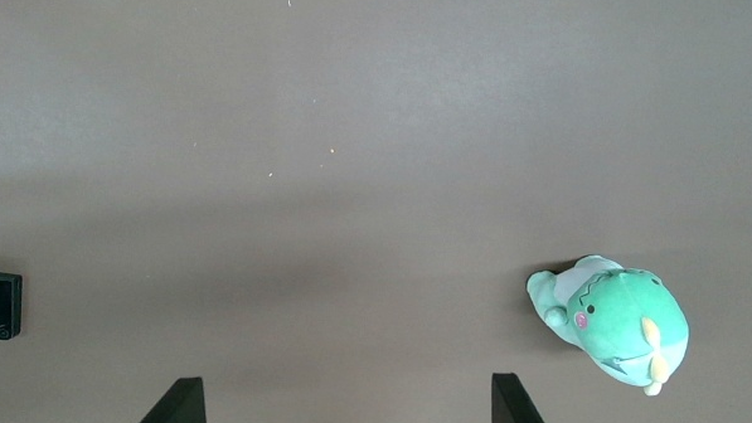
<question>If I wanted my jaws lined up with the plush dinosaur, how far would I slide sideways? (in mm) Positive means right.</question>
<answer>+227</answer>
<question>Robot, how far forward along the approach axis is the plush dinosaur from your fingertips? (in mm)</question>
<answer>273</answer>
